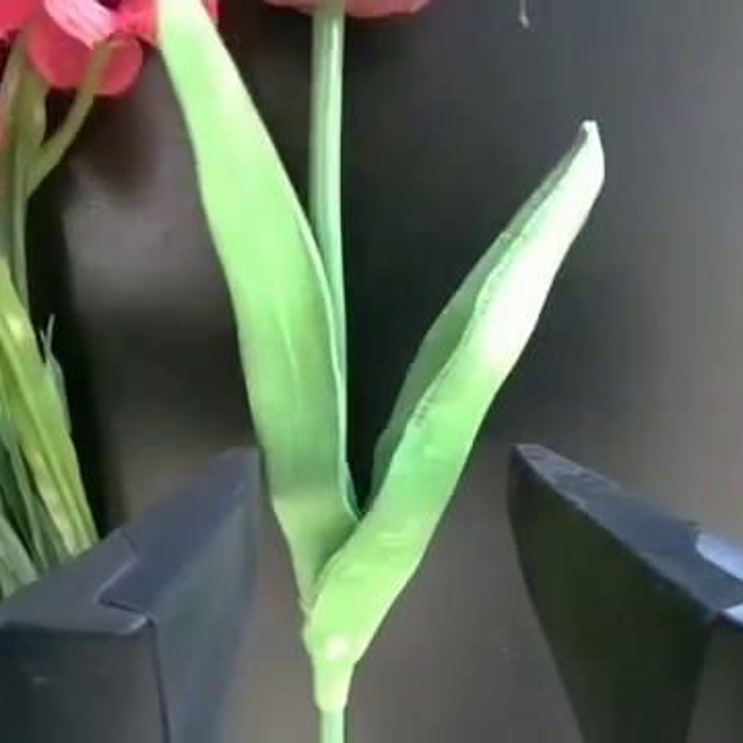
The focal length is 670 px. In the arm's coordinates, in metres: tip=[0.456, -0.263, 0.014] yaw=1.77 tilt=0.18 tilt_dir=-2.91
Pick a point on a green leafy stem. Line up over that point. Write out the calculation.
Green leafy stem: pixel (331, 415)
Where the gripper would land: (400, 478)
Offset right in the picture ≈ -0.011 m
Offset up in the picture ≈ 0.011 m
Picture right, in the arm's axes = (cos(yaw), sin(yaw)) = (cos(1.77), sin(1.77)) = (-0.198, 0.980)
Picture up, in the arm's axes = (-sin(yaw), cos(yaw)) = (-0.980, -0.198)
Move = offset right × picture right + offset up × picture up = -0.011 × (-0.198, 0.980) + 0.011 × (-0.980, -0.198) = (-0.009, -0.013) m
New position = tip + move = (0.456, -0.263) + (-0.009, -0.013) = (0.447, -0.276) m
Distance to move = √((-0.009)² + (-0.013)²) = 0.016 m
Already lined up (within 0.02 m)? 0.016 < 0.02, so yes
